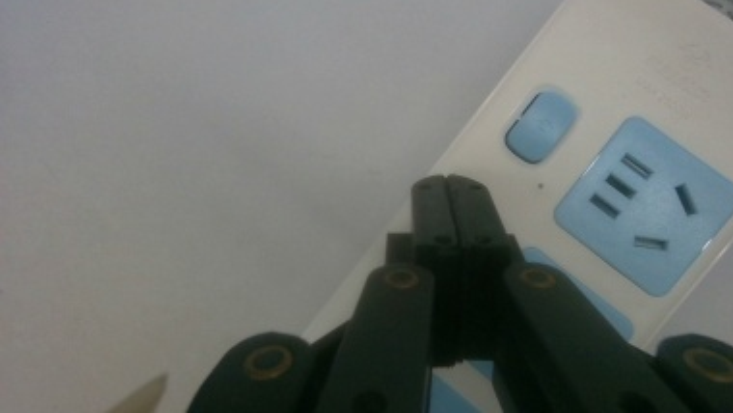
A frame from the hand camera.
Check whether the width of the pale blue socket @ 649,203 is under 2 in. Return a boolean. True
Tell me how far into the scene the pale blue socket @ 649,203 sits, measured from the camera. Roughly 10.6 cm from the viewpoint.
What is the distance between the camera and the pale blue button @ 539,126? About 10.9 cm.
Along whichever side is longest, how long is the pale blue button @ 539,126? around 1.9 cm
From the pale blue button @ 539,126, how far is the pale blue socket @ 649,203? Roughly 3.4 cm.
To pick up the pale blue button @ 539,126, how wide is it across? My estimate is 1.2 cm.
